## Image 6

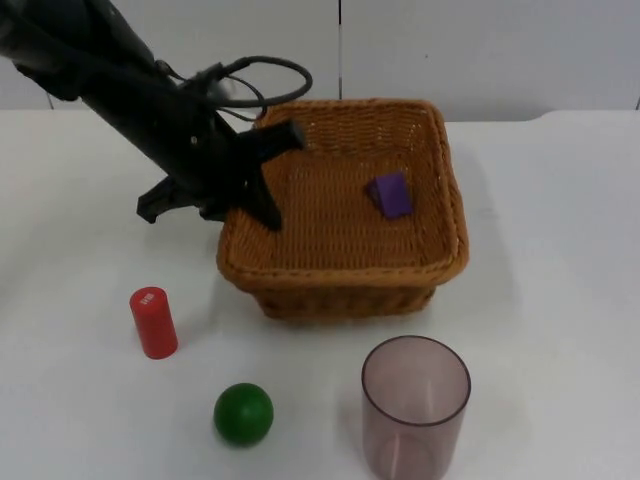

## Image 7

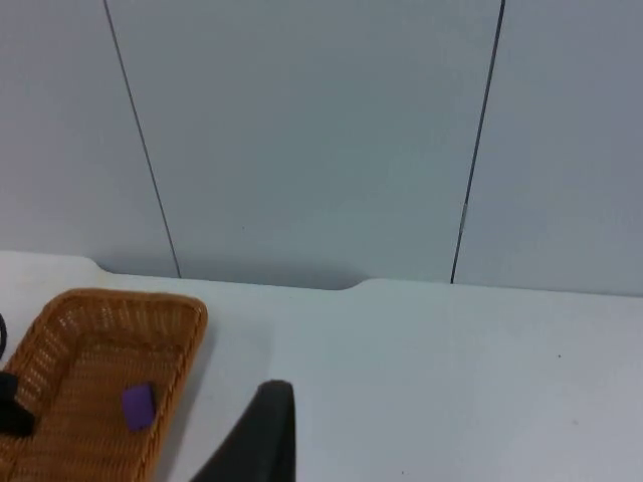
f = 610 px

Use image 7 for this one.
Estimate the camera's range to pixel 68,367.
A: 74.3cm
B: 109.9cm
A

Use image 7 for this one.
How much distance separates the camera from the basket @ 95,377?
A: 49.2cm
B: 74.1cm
B

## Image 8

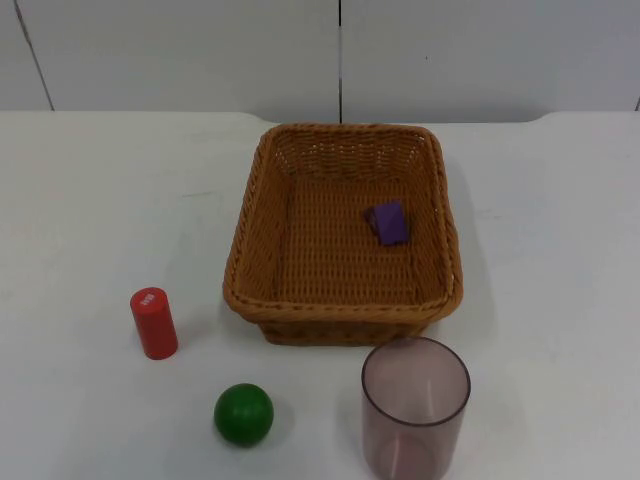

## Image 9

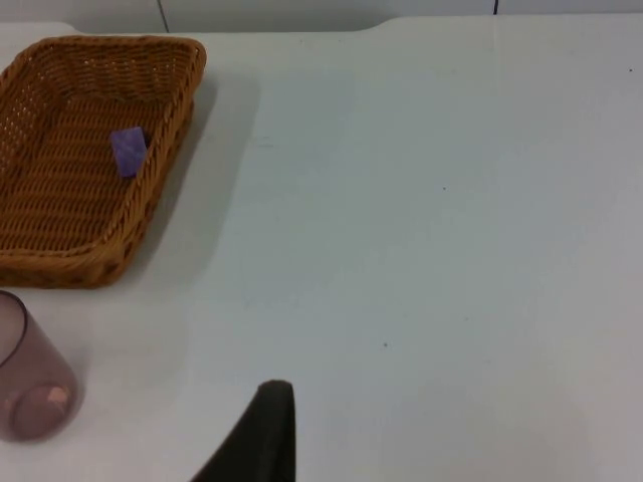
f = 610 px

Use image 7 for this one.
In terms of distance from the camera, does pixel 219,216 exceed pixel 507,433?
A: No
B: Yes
B

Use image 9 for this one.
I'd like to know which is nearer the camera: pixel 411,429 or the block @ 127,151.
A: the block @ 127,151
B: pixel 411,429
B

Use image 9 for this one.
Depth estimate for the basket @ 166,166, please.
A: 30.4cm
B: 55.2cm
B

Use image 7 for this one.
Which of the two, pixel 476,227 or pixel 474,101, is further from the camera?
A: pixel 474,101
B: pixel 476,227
B

